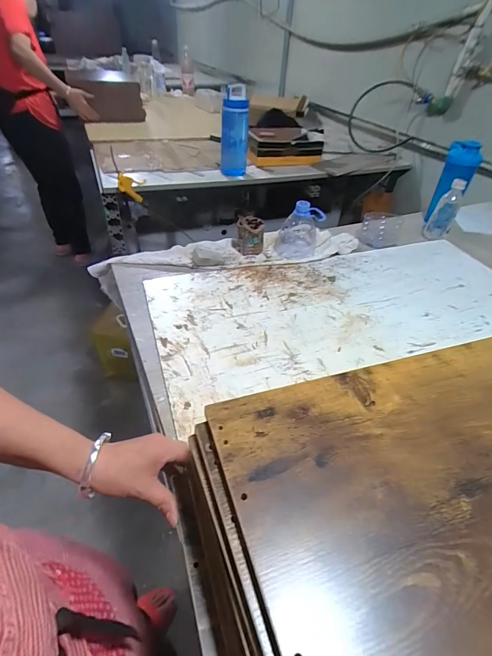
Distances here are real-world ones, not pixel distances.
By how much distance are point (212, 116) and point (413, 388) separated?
2.569 m

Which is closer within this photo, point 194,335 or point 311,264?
point 194,335

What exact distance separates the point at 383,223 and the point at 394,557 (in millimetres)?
850

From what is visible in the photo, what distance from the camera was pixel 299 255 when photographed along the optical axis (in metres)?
0.864

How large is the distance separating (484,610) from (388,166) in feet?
5.584

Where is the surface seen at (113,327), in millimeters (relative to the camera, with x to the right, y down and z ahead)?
(-612, -4, 1582)

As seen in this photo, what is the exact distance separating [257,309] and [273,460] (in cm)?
42.4

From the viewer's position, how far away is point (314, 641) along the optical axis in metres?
0.204

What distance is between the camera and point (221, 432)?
0.302 metres

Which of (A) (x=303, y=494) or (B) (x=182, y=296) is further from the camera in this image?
(B) (x=182, y=296)

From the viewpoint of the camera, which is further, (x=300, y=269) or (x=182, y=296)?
(x=300, y=269)

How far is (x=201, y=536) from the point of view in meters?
0.326

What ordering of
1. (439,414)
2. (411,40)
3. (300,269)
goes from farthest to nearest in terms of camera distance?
(411,40) → (300,269) → (439,414)

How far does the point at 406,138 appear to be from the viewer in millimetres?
1533

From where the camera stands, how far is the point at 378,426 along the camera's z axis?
318 mm

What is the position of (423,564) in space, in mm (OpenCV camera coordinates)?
(122, 163, 235)

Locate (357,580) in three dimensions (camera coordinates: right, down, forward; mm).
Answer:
(74, 167, 226)

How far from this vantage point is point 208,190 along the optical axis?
1.390 meters

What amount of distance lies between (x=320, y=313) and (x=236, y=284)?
0.623ft

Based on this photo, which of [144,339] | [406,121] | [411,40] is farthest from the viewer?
[406,121]

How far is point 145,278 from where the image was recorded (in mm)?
752

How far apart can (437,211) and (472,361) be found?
686mm

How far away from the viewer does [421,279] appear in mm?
807
